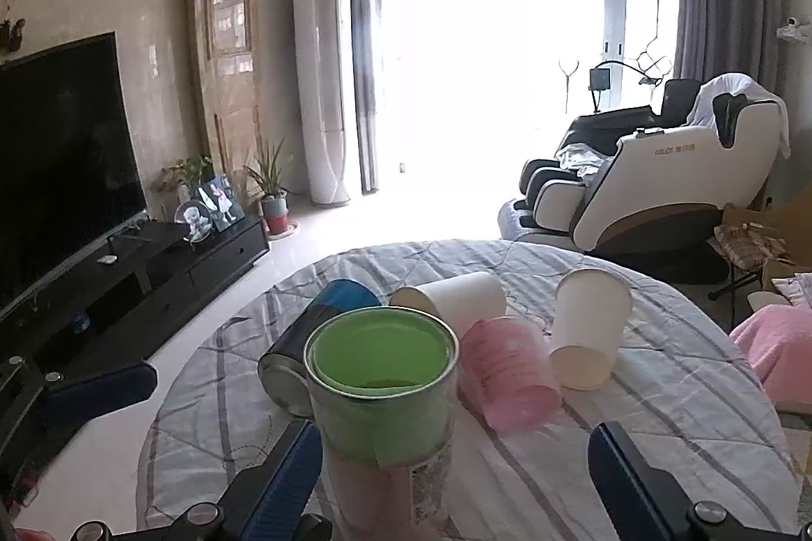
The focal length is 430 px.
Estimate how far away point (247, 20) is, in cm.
172.6
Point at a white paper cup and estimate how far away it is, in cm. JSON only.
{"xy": [594, 300], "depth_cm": 34.4}
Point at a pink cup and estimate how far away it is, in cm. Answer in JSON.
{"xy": [509, 381], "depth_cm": 27.9}
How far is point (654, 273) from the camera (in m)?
1.838
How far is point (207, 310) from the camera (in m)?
1.657
